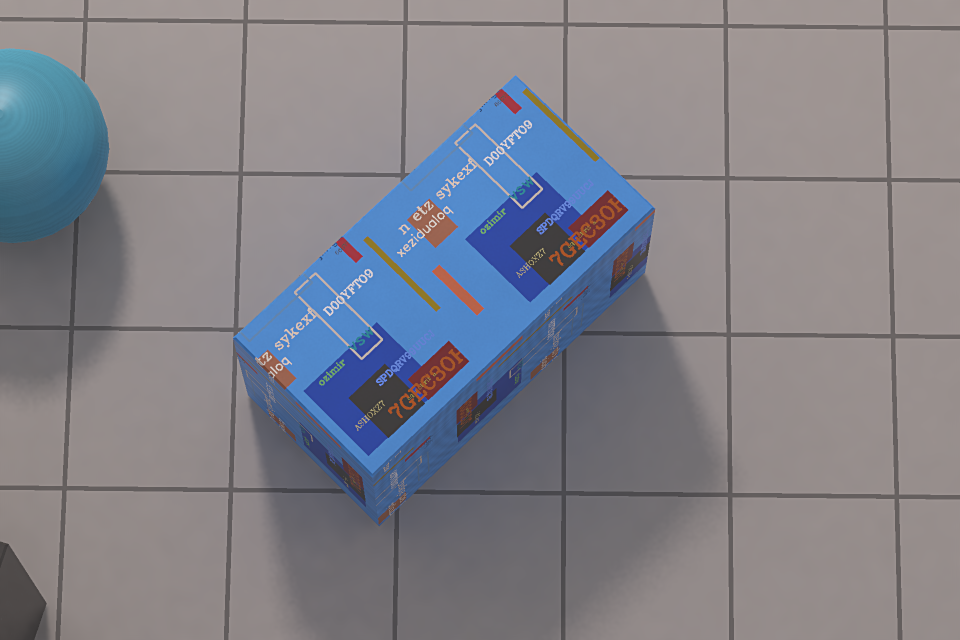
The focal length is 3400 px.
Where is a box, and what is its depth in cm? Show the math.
Location: (446, 299)
Edge pixels: (295, 442), (597, 154)
Size in the image = sqrt((597 - 295)^2 + (442 - 154)^2) = 417 px
Physical size: about 14.5 cm
Distance = focal length * physical size / size in the image = 3400 * 14.5 / 417 = 118.2 cm
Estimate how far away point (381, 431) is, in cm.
109.7
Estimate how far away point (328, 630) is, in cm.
115.6
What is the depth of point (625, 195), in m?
1.119
